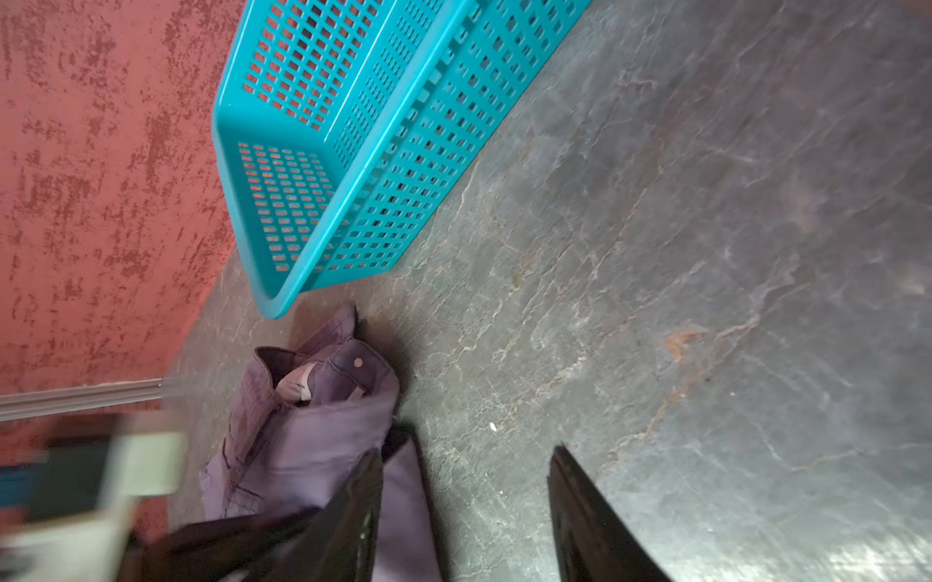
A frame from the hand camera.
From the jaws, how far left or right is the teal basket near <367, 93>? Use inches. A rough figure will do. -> left 4 in
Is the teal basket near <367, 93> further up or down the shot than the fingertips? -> up
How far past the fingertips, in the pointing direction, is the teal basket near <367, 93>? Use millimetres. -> 338 mm
